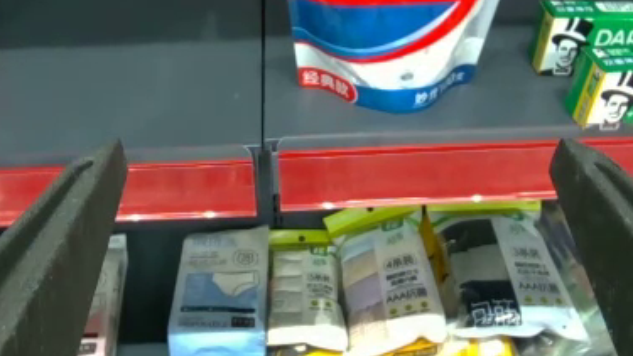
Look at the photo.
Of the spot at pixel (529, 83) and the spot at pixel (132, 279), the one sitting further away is the spot at pixel (132, 279).
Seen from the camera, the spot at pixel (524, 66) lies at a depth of 17.1 in.
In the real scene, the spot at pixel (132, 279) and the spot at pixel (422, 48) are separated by 22.8 in, point to point.
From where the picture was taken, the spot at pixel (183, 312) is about 27.5 in away.
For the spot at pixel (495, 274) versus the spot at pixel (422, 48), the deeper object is the spot at pixel (495, 274).
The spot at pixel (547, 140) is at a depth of 14.7 in.
